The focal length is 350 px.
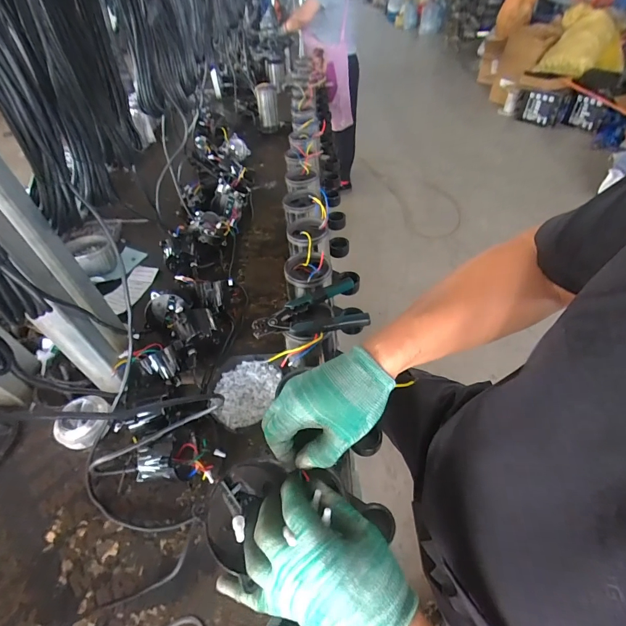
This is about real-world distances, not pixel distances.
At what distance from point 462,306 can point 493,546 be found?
0.695 ft

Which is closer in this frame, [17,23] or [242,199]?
[17,23]

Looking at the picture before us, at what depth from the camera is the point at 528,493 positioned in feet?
0.88

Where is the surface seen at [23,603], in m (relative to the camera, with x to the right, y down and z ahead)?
(-0.408, 0.410, 0.487)

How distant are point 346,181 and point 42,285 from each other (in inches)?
87.46

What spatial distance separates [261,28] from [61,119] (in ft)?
7.80

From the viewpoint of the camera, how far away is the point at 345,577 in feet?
0.88

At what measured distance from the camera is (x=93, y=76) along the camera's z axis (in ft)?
1.87

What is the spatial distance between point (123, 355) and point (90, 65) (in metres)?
0.48

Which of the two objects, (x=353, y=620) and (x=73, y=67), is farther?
(x=73, y=67)

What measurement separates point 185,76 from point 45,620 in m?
1.18

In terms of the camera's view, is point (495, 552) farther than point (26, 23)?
No

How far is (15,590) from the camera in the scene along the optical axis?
49.6 cm

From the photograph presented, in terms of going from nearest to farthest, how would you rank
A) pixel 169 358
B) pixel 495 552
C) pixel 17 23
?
pixel 495 552, pixel 17 23, pixel 169 358

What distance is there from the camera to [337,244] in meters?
0.92

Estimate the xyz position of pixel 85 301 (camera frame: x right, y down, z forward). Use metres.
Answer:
(-0.374, -0.018, 0.568)

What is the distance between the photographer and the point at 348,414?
0.32 metres

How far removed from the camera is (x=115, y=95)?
0.63 metres

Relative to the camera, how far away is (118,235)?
3.590ft

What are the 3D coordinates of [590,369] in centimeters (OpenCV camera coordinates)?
(18.3, 3.7, 22.9)

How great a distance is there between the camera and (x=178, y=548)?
52.7cm

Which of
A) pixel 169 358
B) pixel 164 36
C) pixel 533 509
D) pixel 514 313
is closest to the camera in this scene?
pixel 533 509

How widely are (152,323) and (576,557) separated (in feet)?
2.79
